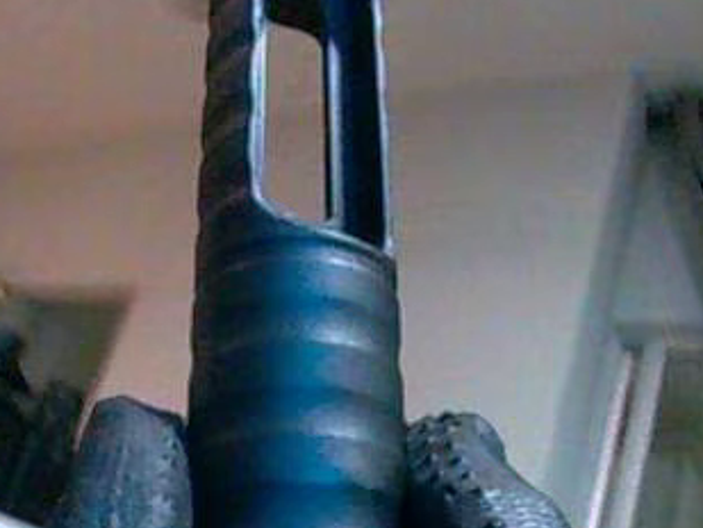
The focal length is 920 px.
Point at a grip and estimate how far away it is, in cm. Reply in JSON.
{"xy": [294, 378], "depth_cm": 8.8}
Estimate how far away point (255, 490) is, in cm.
8.5
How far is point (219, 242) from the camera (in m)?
0.099
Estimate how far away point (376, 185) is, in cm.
10.3
